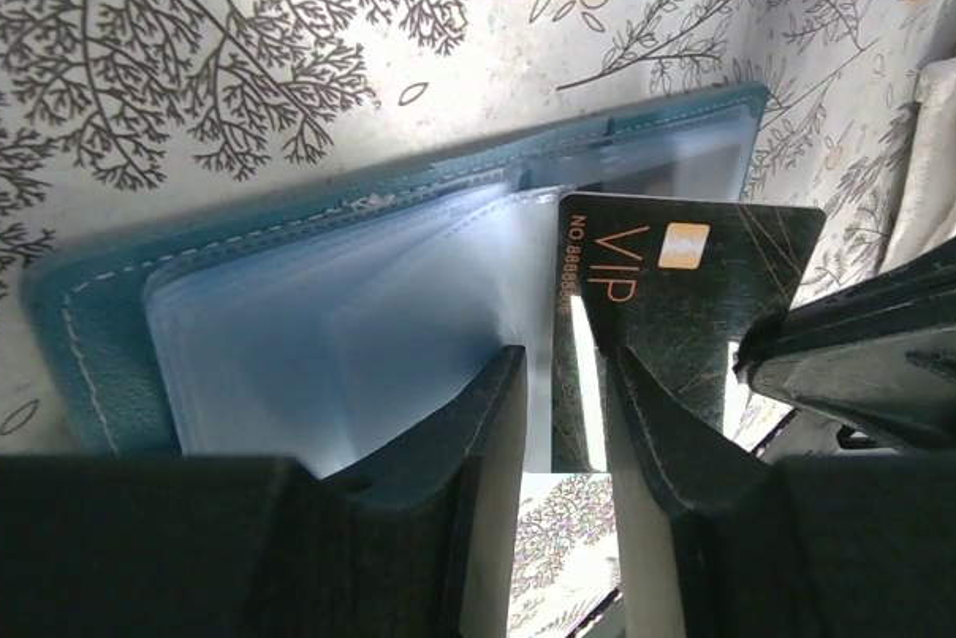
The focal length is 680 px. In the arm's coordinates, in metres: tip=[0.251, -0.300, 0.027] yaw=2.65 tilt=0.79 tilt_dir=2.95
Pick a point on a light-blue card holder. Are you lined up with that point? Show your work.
Light-blue card holder: pixel (91, 330)
Where the gripper would land if it went straight down: (557, 342)
Gap right in the picture ≈ -0.073 m
Gap up in the picture ≈ 0.046 m
Picture right, in the arm's axes = (cos(yaw), sin(yaw)) = (cos(2.65), sin(2.65)) = (-0.882, 0.472)
Picture up, in the arm's axes = (-sin(yaw), cos(yaw)) = (-0.472, -0.882)
Move = gap right × picture right + gap up × picture up = -0.073 × (-0.882, 0.472) + 0.046 × (-0.472, -0.882) = (0.043, -0.075) m
Goal = tip + move = (0.251, -0.300) + (0.043, -0.075) = (0.294, -0.375) m
Length of the move = √(0.043² + (-0.075)²) = 0.086 m
Lined up (within 0.02 m)? 0.086 ≥ 0.02, so no
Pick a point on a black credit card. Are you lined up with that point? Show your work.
Black credit card: pixel (703, 293)
Where the gripper would land if it went straight down: (557, 342)
Gap right in the picture ≈ 0.025 m
Gap up in the picture ≈ 0.012 m
Picture right, in the arm's axes = (cos(yaw), sin(yaw)) = (cos(2.65), sin(2.65)) = (-0.882, 0.472)
Picture up, in the arm's axes = (-sin(yaw), cos(yaw)) = (-0.472, -0.882)
Move = gap right × picture right + gap up × picture up = 0.025 × (-0.882, 0.472) + 0.012 × (-0.472, -0.882) = (-0.028, 0.001) m
Goal = tip + move = (0.251, -0.300) + (-0.028, 0.001) = (0.223, -0.299) m
Length of the move = √((-0.028)² + 0.001²) = 0.028 m
Lined up (within 0.02 m)? 0.028 ≥ 0.02, so no
